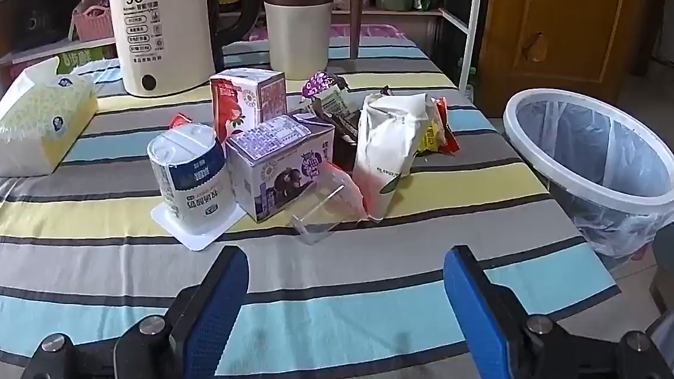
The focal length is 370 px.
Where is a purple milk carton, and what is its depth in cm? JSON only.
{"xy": [279, 165], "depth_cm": 23.5}
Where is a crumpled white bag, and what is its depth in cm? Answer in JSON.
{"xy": [389, 150], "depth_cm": 22.2}
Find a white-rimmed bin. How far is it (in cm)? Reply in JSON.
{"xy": [591, 144], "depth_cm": 45.4}
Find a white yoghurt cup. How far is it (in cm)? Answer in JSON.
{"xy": [193, 174], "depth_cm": 20.9}
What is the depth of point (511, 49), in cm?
126.6
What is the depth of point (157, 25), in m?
0.36
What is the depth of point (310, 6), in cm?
39.1
